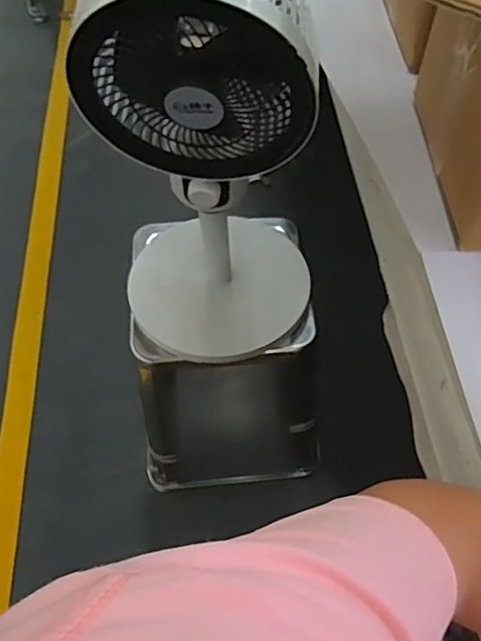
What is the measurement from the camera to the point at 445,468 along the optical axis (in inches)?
18.42

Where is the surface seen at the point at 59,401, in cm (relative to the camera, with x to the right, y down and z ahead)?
(-40.3, 18.4, 129.1)

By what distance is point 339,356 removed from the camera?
170.7cm

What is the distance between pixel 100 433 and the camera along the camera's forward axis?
133.2cm

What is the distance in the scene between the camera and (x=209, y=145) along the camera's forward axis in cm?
57.1

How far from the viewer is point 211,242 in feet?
2.64

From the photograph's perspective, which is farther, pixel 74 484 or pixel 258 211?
pixel 258 211

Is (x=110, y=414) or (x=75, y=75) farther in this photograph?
(x=110, y=414)

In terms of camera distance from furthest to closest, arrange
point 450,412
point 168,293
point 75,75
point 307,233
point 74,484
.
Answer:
point 307,233
point 74,484
point 168,293
point 75,75
point 450,412

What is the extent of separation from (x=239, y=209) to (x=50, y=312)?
0.61m

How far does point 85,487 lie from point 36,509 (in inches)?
4.93

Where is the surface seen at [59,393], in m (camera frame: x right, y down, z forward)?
(-0.405, 0.168, 1.298)

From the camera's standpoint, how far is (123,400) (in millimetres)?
1391

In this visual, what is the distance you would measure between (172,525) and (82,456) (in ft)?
0.90

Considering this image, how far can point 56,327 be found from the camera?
138.8 centimetres

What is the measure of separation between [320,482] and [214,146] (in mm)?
776

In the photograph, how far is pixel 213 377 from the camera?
121.4 cm

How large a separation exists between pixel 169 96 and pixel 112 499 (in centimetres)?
101.1

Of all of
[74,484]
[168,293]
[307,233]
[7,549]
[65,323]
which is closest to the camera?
[168,293]

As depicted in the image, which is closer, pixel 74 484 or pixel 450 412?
pixel 450 412

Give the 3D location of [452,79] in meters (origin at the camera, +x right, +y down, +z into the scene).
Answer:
(0.204, -0.229, 0.543)

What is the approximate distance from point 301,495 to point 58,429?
21.74 inches

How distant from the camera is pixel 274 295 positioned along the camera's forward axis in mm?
872
